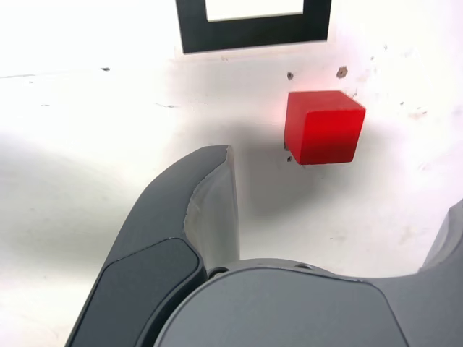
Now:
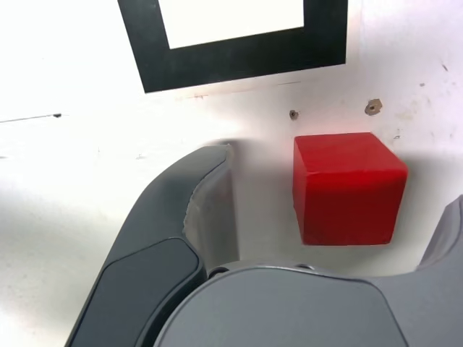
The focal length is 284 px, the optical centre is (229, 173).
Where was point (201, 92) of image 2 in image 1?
[226, 55]
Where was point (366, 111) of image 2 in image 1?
[337, 75]
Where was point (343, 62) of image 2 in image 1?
[326, 39]
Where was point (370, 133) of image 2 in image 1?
[339, 90]
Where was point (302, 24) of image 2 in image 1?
[301, 11]
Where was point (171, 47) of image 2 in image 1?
[208, 19]
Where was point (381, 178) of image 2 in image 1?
[350, 115]
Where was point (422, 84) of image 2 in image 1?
[372, 58]
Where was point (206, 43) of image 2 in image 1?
[235, 18]
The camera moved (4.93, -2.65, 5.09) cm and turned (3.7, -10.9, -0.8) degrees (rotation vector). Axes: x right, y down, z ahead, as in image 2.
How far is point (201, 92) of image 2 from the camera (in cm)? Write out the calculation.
Same point in image 1: (226, 55)
Lens distortion: small
Corrected for the turn = (226, 55) rotated by (-3.7, 10.9, 0.8) degrees = (282, 75)
Parallax in x = 282 - 201 = 81 px
Pixels from centre = 282 - 229 = 53 px
Depth = (focal length · move right - pixels from centre · move ahead) / parallax = (284 · 4.93 - 53 · 5.09) / 81 = (1400.12 - 269.77) / 81 = 1130.35 / 81 = 14.0 cm
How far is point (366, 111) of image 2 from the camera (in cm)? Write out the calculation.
Same point in image 1: (337, 75)
Lens distortion: small
Corrected for the turn = (337, 75) rotated by (-3.7, 10.9, 0.8) degrees = (403, 89)
Parallax in x = 403 - 366 = 37 px
Pixels from centre = 403 - 229 = 174 px
Depth = (focal length · move right - pixels from centre · move ahead) / parallax = (284 · 4.93 - 174 · 5.09) / 37 = (1400.12 - 885.66) / 37 = 514.46 / 37 = 13.9 cm
